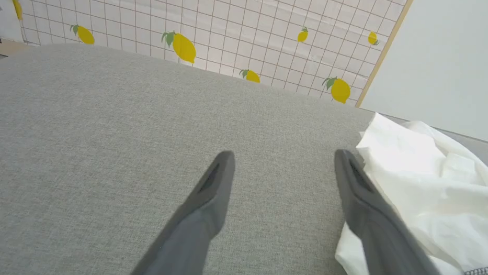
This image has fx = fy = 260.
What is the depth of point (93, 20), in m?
0.83
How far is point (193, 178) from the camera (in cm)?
22.2
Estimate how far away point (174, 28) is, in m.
0.84
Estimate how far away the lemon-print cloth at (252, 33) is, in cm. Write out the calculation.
Actual span ≈ 126.7 cm
Endpoints: (23, 33), (390, 33)
Span in pixels = 390 - 23 = 367 px
Depth = focal length * actual span / span in pixels = 260 * 126.7 / 367 = 89.8 cm
